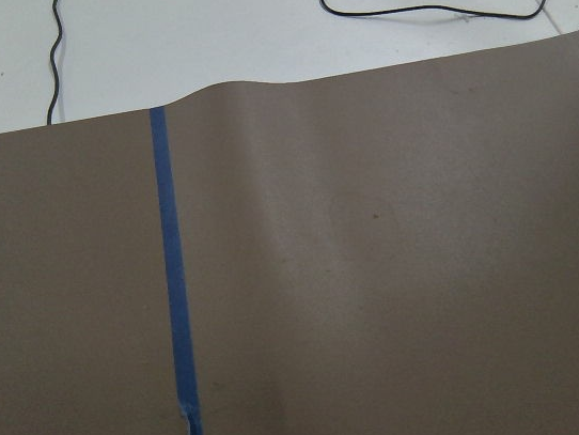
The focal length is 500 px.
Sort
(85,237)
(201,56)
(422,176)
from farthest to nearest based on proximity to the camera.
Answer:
(201,56) → (422,176) → (85,237)

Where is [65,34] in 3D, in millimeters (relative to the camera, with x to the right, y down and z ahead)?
(-221, -181, 495)

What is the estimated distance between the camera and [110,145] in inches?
12.16

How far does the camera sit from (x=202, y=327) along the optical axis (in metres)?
0.256

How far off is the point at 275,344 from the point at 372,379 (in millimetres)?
52

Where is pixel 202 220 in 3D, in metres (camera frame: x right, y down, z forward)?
(-0.050, 0.002, 0.287)

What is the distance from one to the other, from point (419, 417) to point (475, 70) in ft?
0.816

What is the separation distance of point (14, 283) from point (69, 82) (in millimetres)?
259

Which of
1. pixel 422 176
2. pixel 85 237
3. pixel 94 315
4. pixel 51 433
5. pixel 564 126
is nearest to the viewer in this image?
pixel 51 433

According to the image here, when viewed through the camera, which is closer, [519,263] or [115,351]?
[115,351]

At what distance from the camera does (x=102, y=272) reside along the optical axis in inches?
10.55

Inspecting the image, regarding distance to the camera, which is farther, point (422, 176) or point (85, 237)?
point (422, 176)

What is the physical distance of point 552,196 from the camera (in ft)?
1.013

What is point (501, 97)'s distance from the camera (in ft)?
1.144

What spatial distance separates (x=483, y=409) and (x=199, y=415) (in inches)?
5.45

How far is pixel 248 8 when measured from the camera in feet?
1.747

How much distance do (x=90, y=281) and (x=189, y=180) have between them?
8.1cm

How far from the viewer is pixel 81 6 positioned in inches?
20.36

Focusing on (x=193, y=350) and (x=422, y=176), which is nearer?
(x=193, y=350)

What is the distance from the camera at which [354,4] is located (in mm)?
546

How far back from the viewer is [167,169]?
11.90 inches

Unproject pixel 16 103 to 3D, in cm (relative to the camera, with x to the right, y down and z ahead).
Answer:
(-24.1, -10.1, 44.2)

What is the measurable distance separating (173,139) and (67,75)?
0.217 metres
